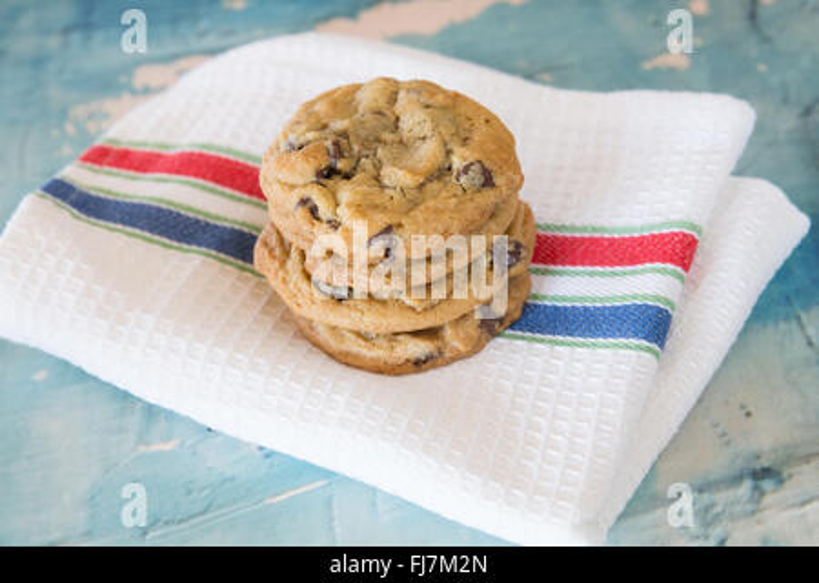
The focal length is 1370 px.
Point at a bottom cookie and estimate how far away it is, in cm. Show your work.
Pixel: (417, 341)
Opposite edges: (323, 350), (519, 316)
Apparent size = √((519 − 323)² + (350 − 316)²) = 199 px
Real size ≈ 6.0 cm
Depth = focal length × real size ÷ apparent size = 1370 × 6.0 ÷ 199 = 41.3 cm
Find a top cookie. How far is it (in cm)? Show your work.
Pixel: (390, 164)
Opposite edges: (261, 172), (515, 159)
Apparent size = √((515 − 261)² + (172 − 159)²) = 254 px
Real size ≈ 7.5 cm
Depth = focal length × real size ÷ apparent size = 1370 × 7.5 ÷ 254 = 40.5 cm
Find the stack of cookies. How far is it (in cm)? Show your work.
Pixel: (397, 225)
Opposite edges: (353, 86), (437, 363)
Apparent size = √((437 − 353)² + (363 − 86)²) = 289 px
Real size ≈ 8.5 cm
Depth = focal length × real size ÷ apparent size = 1370 × 8.5 ÷ 289 = 40.3 cm
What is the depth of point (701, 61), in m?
0.56
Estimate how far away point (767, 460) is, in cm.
41.4
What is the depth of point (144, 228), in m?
0.45
